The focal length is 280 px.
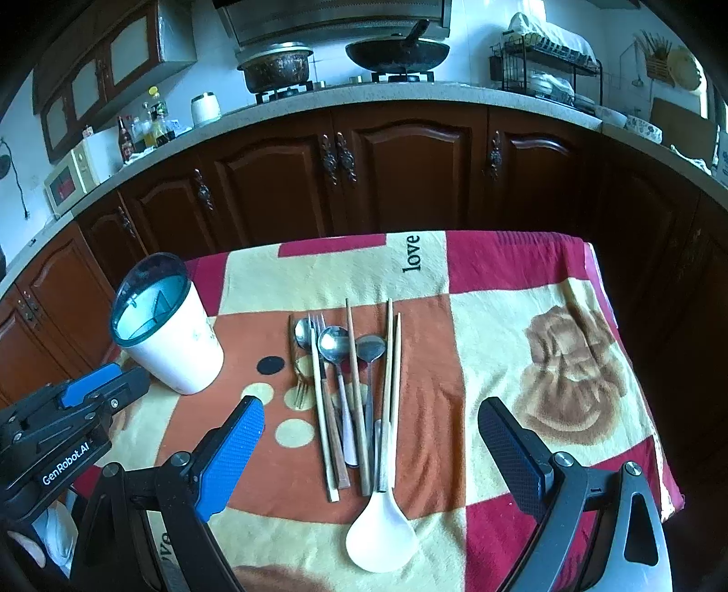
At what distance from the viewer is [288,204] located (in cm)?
73.8

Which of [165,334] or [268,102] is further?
[268,102]

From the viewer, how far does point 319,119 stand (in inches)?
22.00

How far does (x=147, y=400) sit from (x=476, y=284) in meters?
0.482

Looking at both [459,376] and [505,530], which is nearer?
[505,530]

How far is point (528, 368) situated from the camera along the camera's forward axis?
272mm

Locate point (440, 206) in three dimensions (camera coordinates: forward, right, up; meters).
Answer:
(0.729, 0.210, 0.332)

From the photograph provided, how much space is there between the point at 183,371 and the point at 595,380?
1.546ft

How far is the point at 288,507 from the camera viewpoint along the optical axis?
20.3cm

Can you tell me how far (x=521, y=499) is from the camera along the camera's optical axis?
0.218 ft

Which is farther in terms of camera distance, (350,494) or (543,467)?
(350,494)

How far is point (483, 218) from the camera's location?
74.4cm

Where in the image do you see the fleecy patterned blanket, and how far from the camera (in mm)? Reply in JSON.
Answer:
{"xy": [523, 273], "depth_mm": 353}

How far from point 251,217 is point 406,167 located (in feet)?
1.567

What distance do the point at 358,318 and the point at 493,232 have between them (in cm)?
23.9

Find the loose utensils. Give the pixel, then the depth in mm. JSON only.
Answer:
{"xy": [356, 386], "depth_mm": 275}

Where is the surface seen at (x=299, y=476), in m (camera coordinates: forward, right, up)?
(0.225, -0.062, -0.139)

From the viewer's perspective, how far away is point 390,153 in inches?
24.73

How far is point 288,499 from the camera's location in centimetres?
20.9
